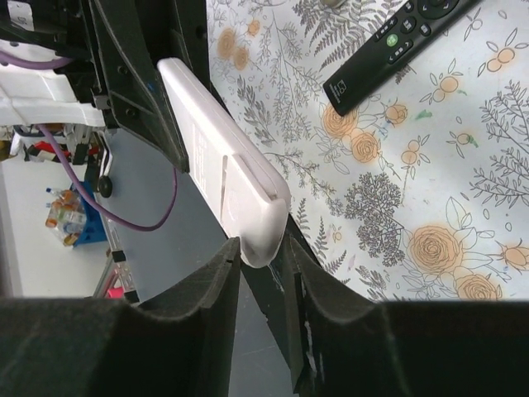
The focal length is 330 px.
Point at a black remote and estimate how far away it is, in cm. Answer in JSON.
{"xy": [421, 20], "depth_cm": 24.1}
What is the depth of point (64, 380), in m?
0.029
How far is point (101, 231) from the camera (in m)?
2.238
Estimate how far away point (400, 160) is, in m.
0.274
